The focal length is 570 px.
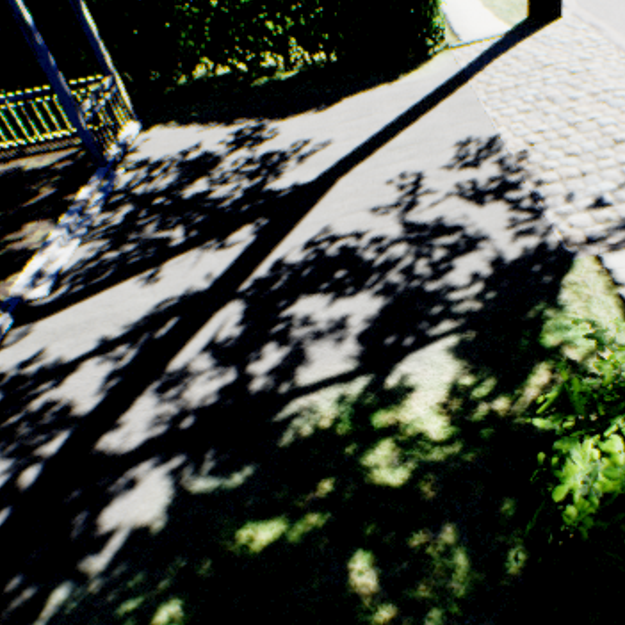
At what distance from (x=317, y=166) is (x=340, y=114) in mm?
2501

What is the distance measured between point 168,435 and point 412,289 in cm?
331

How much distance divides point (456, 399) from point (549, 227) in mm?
3359

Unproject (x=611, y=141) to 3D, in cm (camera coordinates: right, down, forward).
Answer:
(477, -272, 881)

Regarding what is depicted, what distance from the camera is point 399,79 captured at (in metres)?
13.8

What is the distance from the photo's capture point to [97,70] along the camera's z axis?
1802 cm

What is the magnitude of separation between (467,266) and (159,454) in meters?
4.26

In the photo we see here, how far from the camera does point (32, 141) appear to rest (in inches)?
604

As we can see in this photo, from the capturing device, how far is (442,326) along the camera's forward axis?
641 cm

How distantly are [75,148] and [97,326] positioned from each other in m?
7.63

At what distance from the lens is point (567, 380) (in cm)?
242

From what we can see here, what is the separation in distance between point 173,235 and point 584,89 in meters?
7.97

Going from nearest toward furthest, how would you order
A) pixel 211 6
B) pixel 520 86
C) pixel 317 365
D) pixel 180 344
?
pixel 317 365
pixel 180 344
pixel 520 86
pixel 211 6

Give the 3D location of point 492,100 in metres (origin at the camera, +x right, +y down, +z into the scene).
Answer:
(3.62, -4.17, 11.49)

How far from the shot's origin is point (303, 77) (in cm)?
1560

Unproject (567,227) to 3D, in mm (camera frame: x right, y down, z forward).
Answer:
(3402, -1141, 7348)

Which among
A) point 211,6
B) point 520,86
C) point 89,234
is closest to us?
point 89,234

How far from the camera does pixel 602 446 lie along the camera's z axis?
6.63 feet

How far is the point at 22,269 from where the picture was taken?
10001 millimetres

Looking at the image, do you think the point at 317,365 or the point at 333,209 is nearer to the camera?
the point at 317,365

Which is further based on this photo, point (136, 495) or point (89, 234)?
point (89, 234)

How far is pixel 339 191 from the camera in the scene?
986cm

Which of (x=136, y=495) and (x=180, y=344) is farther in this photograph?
(x=180, y=344)
